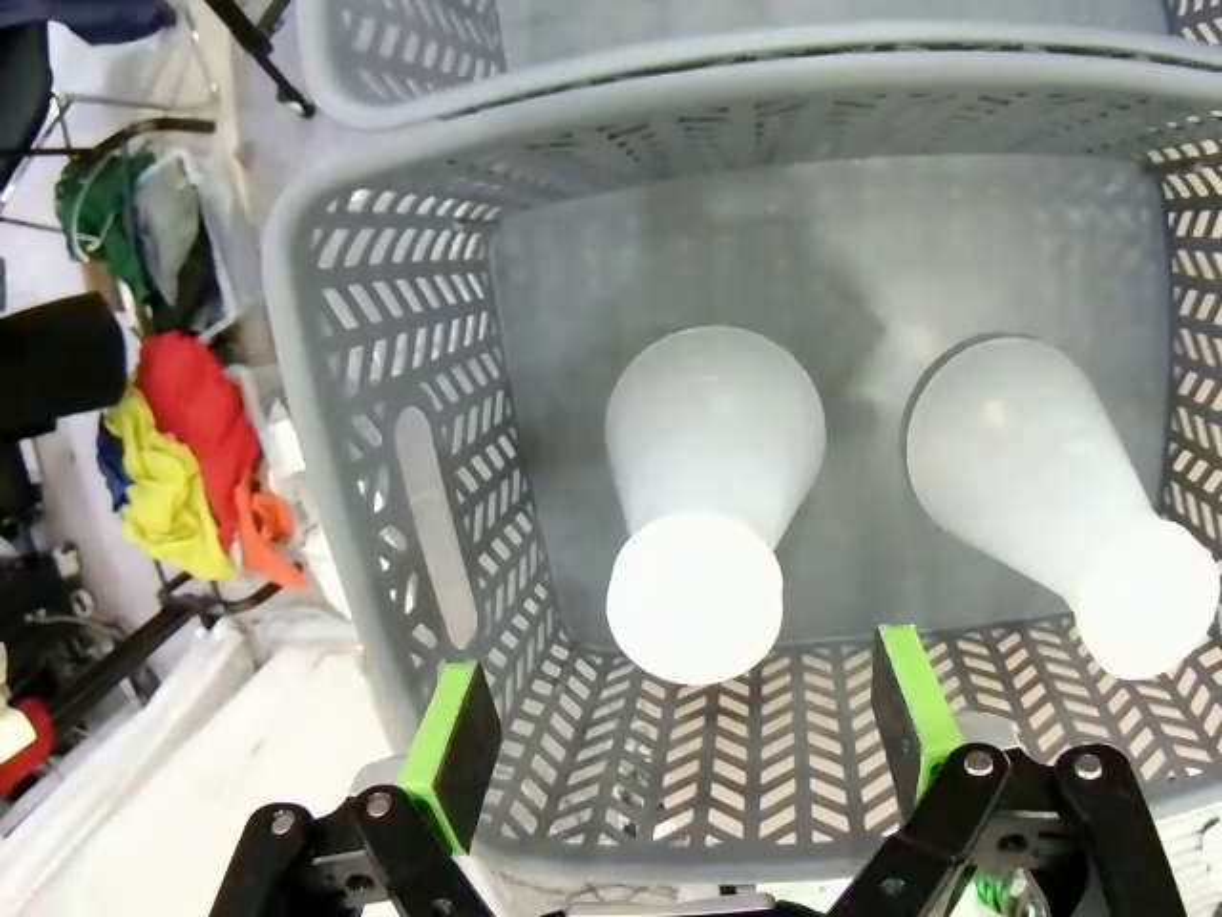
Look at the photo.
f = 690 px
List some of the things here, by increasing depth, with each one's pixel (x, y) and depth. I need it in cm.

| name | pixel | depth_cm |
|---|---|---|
| white plastic bottle | [715, 436] | 19.1 |
| white plastic bottle | [1012, 449] | 19.3 |
| gray plastic basket | [457, 304] | 24.2 |
| green cloth | [104, 228] | 105.3 |
| red cloth | [191, 400] | 111.0 |
| yellow cloth | [167, 514] | 112.0 |
| orange cloth | [264, 520] | 118.3 |

